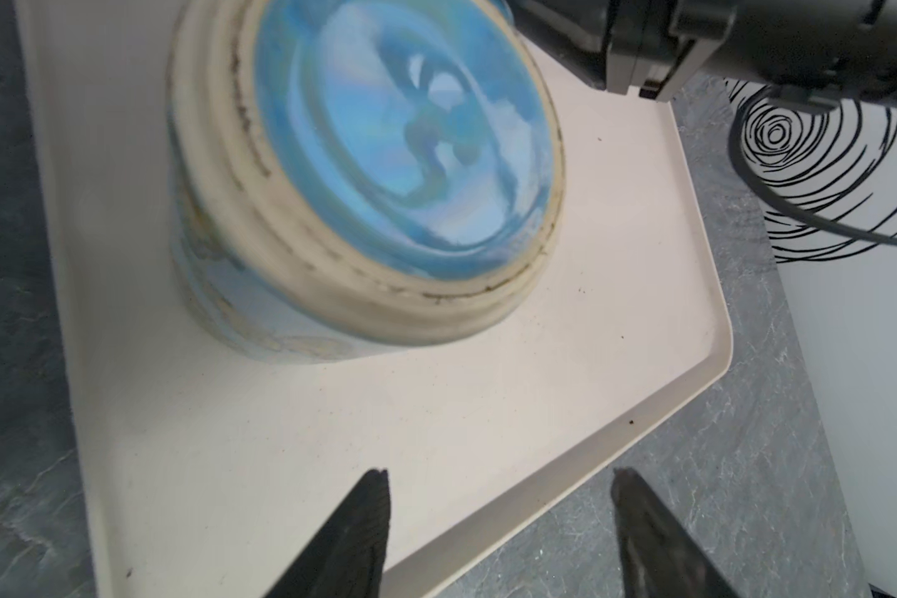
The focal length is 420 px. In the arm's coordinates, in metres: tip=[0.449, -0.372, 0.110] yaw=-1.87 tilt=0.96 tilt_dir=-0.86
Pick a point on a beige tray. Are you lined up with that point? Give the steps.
Beige tray: pixel (362, 451)
Where the gripper would land, going straight down: (351, 447)
Gap right in the picture ≈ 0.005 m
Gap up in the picture ≈ -0.002 m
Picture right, in the arm's axes = (cos(yaw), sin(yaw)) = (cos(-1.87), sin(-1.87)) = (-0.295, -0.956)
Picture up, in the arm's axes = (-sin(yaw), cos(yaw)) = (0.956, -0.295)
Move = gap right × picture right + gap up × picture up = 0.005 × (-0.295, -0.956) + (-0.002) × (0.956, -0.295) = (-0.003, -0.004) m
New position = tip + move = (0.449, -0.372) + (-0.003, -0.004) = (0.446, -0.376) m
Distance to move = √((-0.003)² + (-0.004)²) = 0.005 m
Lined up (within 0.02 m)? 0.005 < 0.02, so yes
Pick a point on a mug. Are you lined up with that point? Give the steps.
Mug: pixel (401, 144)
Where the gripper would land, going straight down: (351, 447)
Gap right in the picture ≈ -0.035 m (measured parallel to the ground, though from here the point appears right of the landing spot)
Gap up in the picture ≈ 0.062 m
Picture right, in the arm's axes = (cos(yaw), sin(yaw)) = (cos(-1.87), sin(-1.87)) = (-0.295, -0.956)
Picture up, in the arm's axes = (-sin(yaw), cos(yaw)) = (0.956, -0.295)
Move = gap right × picture right + gap up × picture up = -0.035 × (-0.295, -0.956) + 0.062 × (0.956, -0.295) = (0.070, 0.015) m
New position = tip + move = (0.449, -0.372) + (0.070, 0.015) = (0.519, -0.357) m
Distance to move = √(0.070² + 0.015²) = 0.072 m
Lined up (within 0.02 m)? 0.072 ≥ 0.02, so no
